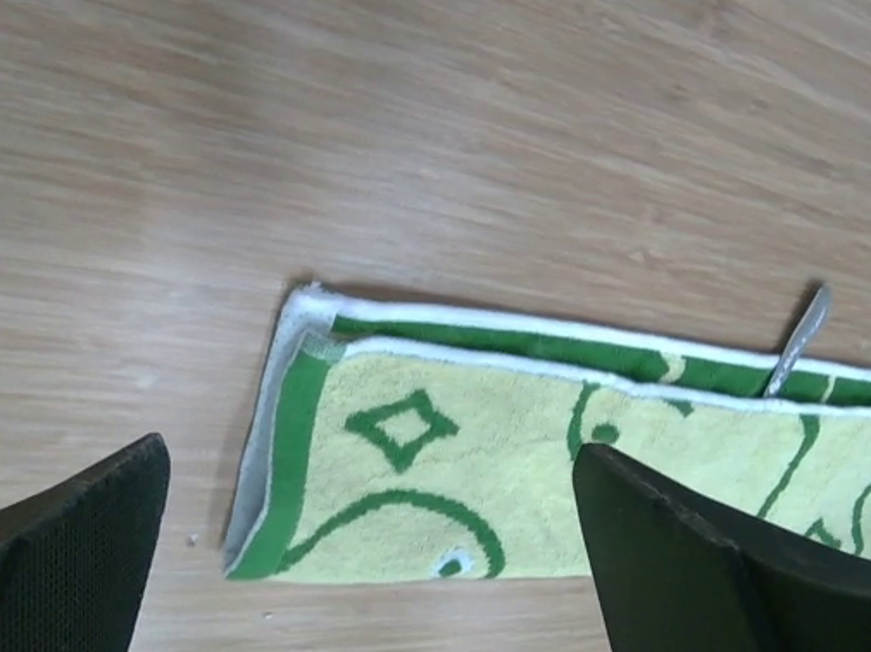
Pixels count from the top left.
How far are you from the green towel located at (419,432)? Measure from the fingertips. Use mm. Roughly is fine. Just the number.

111

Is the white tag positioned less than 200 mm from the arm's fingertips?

No

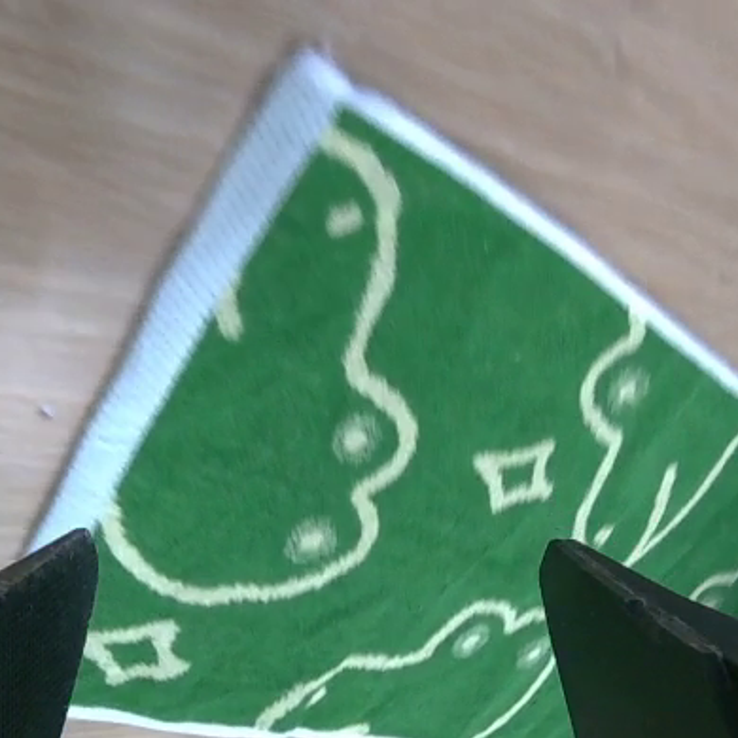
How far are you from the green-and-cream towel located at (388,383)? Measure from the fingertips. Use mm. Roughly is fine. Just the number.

118

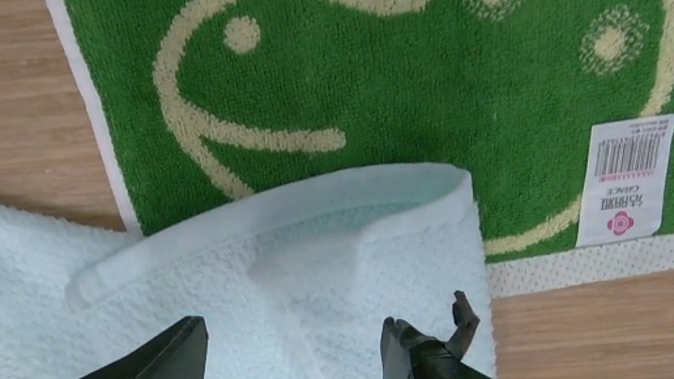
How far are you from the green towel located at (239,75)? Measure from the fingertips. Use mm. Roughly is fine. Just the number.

86

